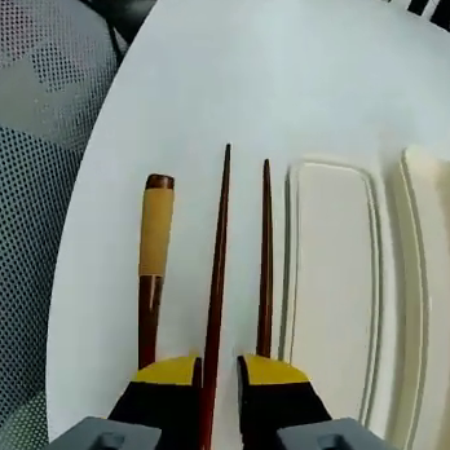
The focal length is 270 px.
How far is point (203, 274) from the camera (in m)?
0.14
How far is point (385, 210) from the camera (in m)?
0.14
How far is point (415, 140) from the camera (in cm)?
16.0
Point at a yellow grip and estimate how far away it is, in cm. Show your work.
Location: (157, 204)
Opposite edges: (150, 274), (159, 189)
Size in the image = √((159 - 150)² + (274 - 189)²) = 85 px
True size ≈ 4.5 cm
Distance from the camera = focal length × true size / size in the image = 270 × 4.5 / 85 = 14.3 cm
